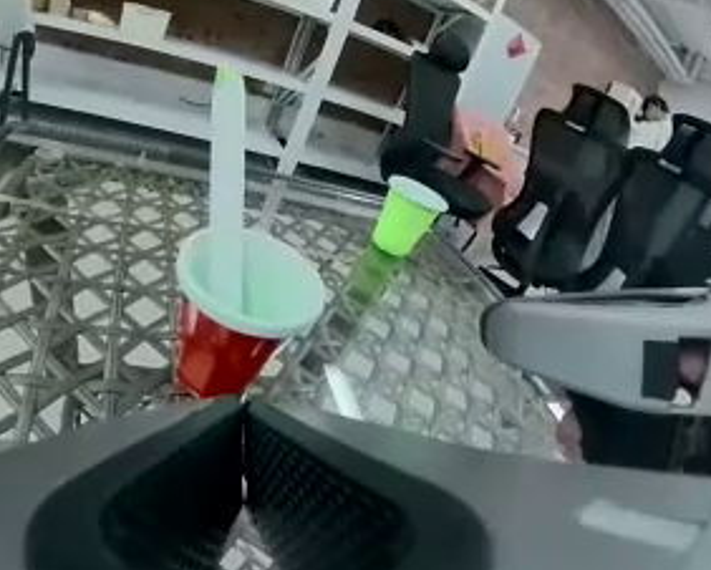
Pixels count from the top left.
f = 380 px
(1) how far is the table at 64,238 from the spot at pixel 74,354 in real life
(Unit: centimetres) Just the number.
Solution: 11.8
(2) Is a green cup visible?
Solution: Yes.
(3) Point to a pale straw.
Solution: 228,150
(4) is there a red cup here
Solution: Yes.
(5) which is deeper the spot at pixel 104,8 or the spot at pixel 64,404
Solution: spot at pixel 104,8
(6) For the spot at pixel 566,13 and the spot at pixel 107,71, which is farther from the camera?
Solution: spot at pixel 566,13
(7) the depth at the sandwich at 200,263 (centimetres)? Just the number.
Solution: No sandwich in this image.
